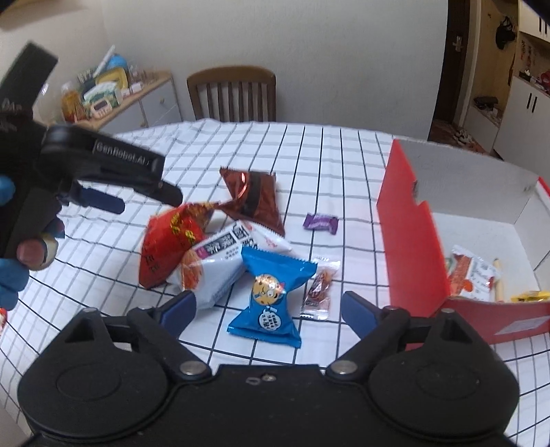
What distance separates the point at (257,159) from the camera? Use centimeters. 41.4 cm.
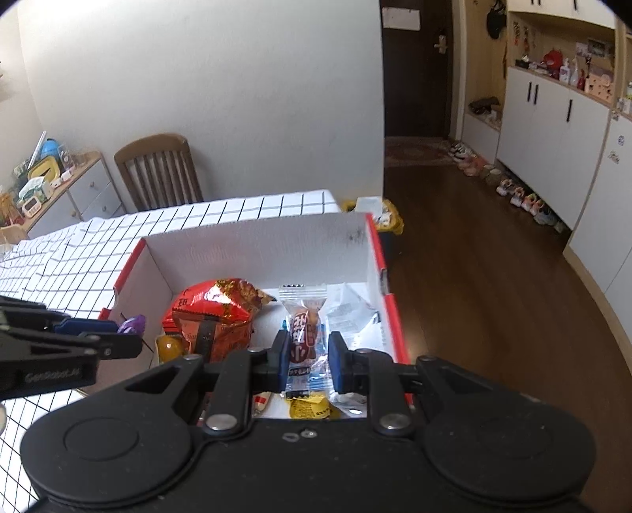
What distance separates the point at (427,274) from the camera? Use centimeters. 130.3 cm.
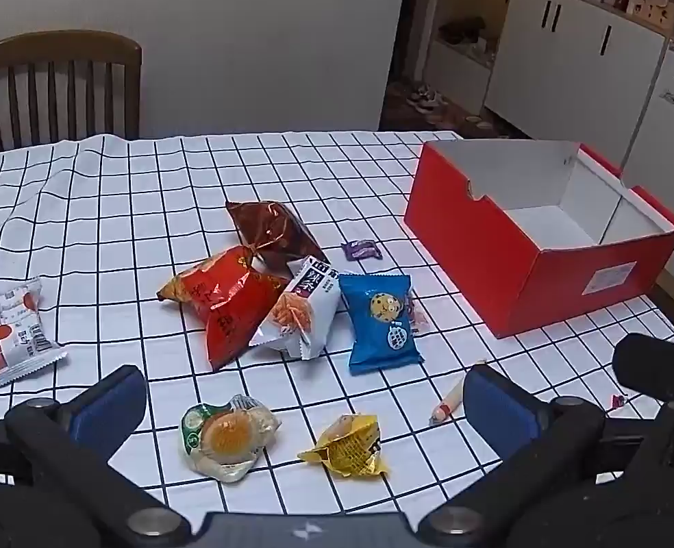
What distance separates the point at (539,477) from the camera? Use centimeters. 7.2 cm.
